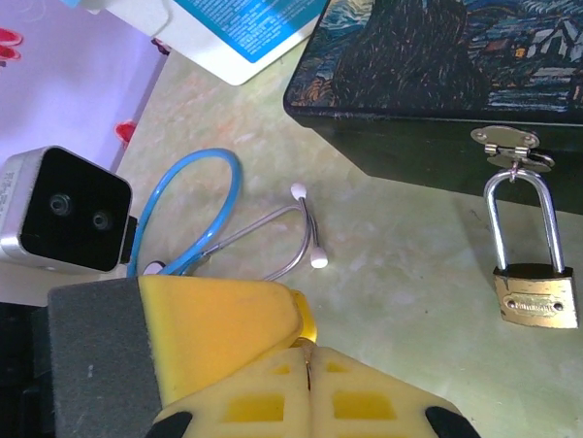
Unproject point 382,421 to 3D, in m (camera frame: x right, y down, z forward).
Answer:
(0.015, 0.033, 0.060)

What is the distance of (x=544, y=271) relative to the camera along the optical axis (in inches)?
6.11

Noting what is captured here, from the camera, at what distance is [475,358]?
0.594ft

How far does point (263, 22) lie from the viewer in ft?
1.133

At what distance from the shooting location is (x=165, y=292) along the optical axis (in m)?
0.092

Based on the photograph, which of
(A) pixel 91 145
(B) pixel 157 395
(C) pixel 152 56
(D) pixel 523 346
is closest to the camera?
(B) pixel 157 395

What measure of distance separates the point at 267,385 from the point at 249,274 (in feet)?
0.782

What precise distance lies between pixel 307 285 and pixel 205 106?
29.7cm

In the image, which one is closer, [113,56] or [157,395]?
[157,395]

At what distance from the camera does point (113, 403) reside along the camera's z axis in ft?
0.277

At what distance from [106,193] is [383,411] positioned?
14.0 cm

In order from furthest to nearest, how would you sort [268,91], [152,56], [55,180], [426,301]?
1. [152,56]
2. [268,91]
3. [426,301]
4. [55,180]

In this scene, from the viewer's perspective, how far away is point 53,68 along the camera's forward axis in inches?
22.88

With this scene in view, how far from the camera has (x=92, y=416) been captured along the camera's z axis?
8.5 cm

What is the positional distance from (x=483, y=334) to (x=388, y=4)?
0.168m

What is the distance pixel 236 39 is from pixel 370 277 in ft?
0.860

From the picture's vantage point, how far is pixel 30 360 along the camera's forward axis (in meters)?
0.110

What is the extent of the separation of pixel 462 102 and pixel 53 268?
168 mm

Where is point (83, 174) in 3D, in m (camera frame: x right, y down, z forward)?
(-0.083, -0.018, 0.153)

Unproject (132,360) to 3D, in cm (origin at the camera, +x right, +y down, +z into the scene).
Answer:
(-3.6, 3.2, 8.7)

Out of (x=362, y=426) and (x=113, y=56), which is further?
(x=113, y=56)

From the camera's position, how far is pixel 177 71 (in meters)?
0.568

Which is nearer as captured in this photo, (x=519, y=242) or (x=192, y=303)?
(x=192, y=303)
